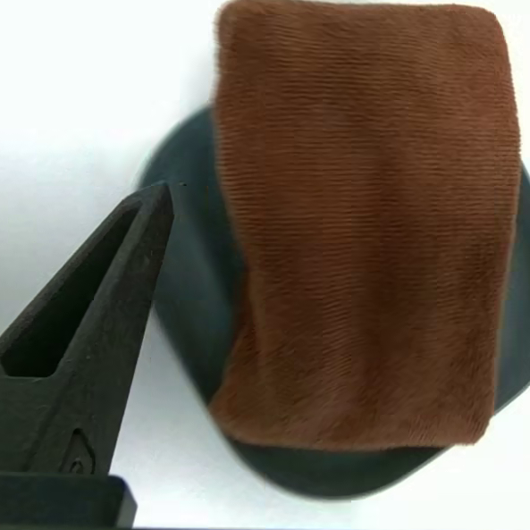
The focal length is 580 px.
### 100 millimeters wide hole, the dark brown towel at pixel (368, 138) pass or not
Yes

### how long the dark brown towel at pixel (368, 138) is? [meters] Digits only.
0.126

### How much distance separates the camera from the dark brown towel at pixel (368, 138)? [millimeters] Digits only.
153

